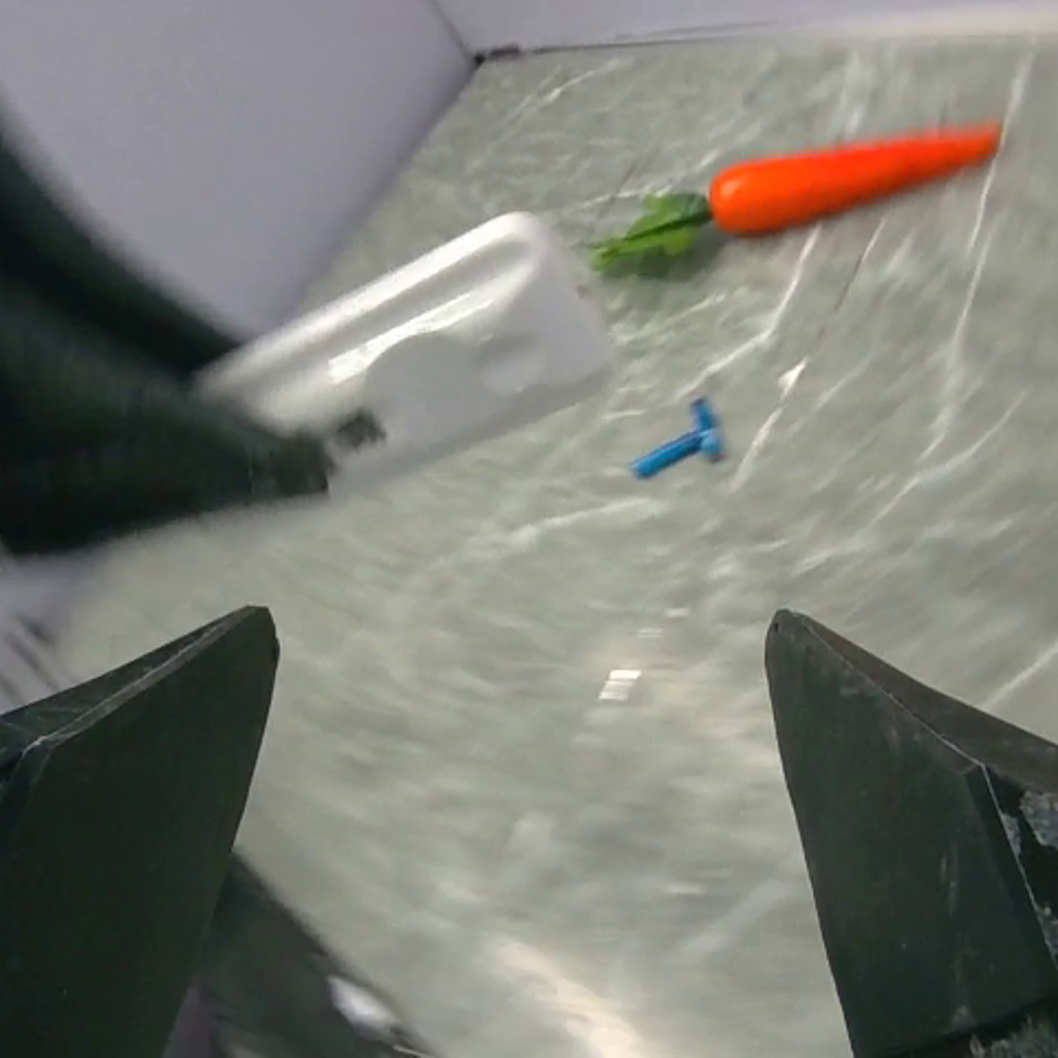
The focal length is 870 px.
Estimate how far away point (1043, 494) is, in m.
0.42
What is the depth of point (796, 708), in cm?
13.1
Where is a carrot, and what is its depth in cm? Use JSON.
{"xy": [763, 197], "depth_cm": 56.1}
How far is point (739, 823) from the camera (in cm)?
40.9
